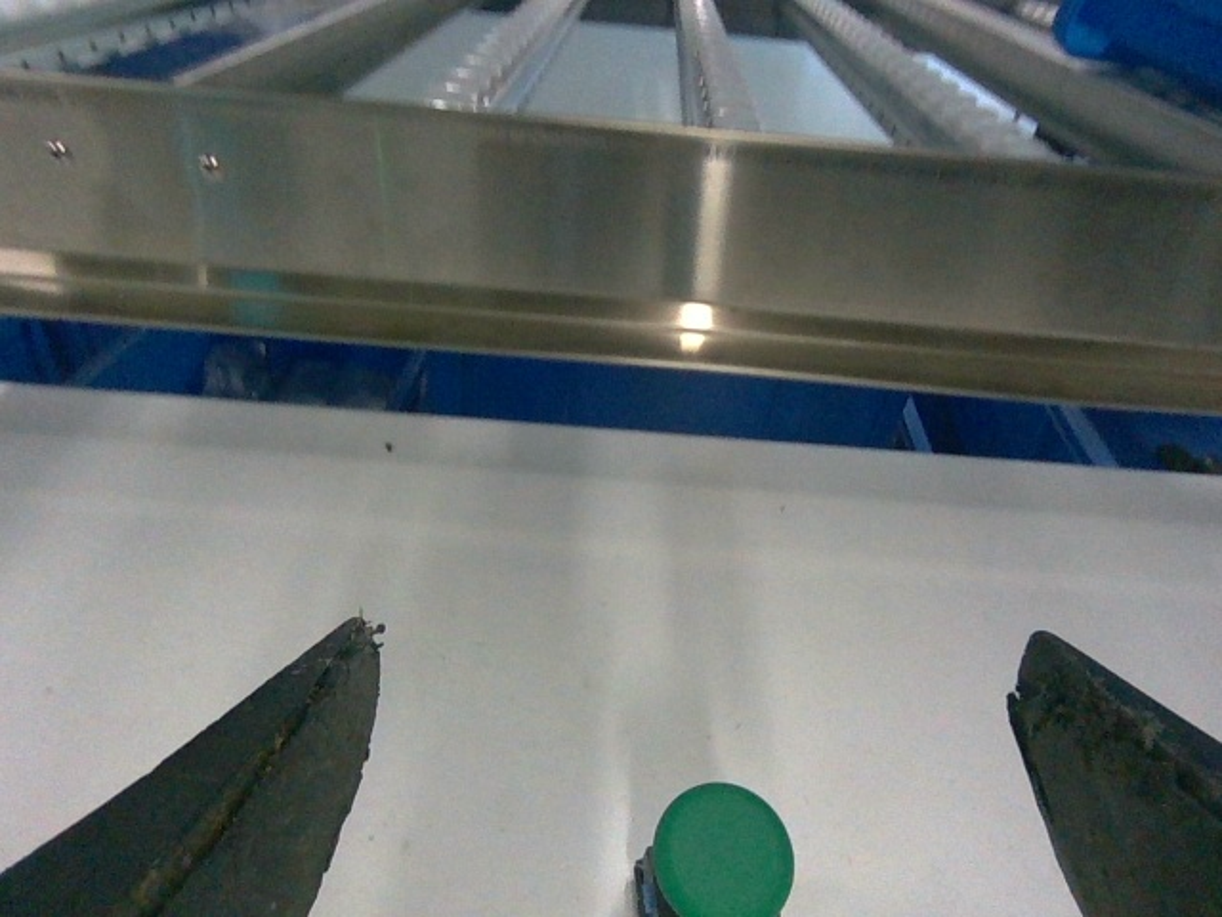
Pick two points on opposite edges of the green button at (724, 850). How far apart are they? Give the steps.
Physical size ≈ 3.8 cm
Edge pixels: (648, 850), (791, 850)
Apparent size = 791 - 648 = 143 px
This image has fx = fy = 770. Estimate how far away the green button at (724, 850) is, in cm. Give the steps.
Distance = focal length · physical size / apparent size = 770 · 3.8 / 143 = 20.5 cm
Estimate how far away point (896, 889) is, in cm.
26.6
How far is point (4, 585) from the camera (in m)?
0.327
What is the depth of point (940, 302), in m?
0.306
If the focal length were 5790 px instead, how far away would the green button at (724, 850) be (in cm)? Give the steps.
Distance = focal length · physical size / apparent size = 5790 · 3.8 / 143 = 153.9 cm
